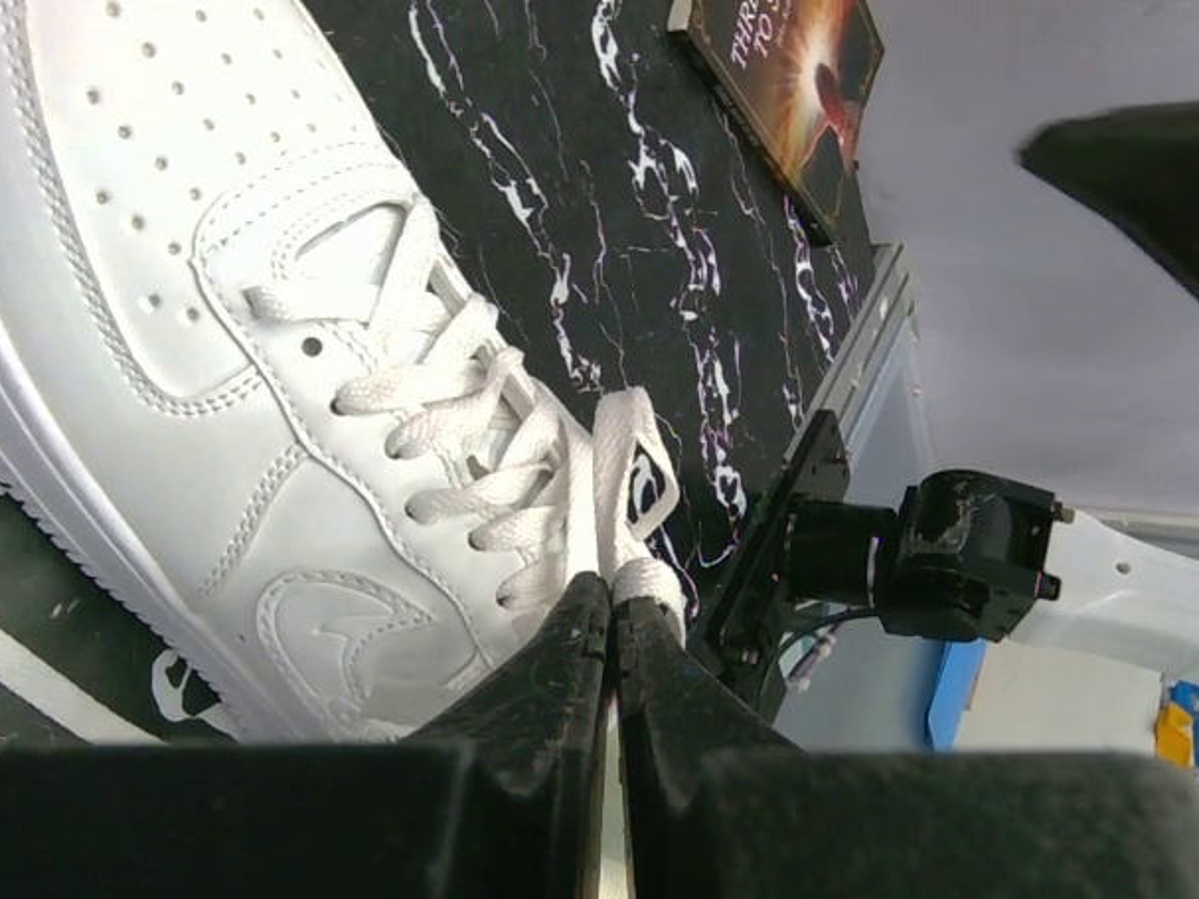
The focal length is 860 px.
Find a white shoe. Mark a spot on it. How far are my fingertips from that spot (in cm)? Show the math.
Where the fingertips would meet: pixel (609, 584), depth ~ 14.9 cm
White shoe: pixel (141, 208), depth ~ 15.2 cm
Forward = object depth - fingertip depth = 15.2 - 14.9 = 0.3 cm
Right of the fingertips ~ -8.4 cm
Down from the fingertips ~ -6.7 cm
Straight-line distance = sqrt(forward**2 + right**2 + down**2) = sqrt(0.3**2 + (-8.4)**2 + (-6.7)**2) = 10.7 cm
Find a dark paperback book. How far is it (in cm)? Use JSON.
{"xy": [787, 54], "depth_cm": 47.3}
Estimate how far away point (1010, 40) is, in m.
0.540
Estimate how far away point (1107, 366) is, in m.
0.678
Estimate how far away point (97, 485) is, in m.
0.169
